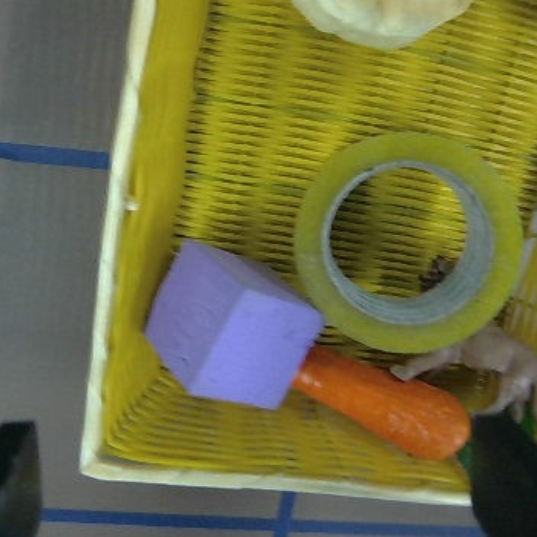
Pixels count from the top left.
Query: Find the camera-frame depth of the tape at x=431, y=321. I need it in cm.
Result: ~35.8 centimetres.
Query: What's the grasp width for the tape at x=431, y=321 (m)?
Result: ~0.110 metres.
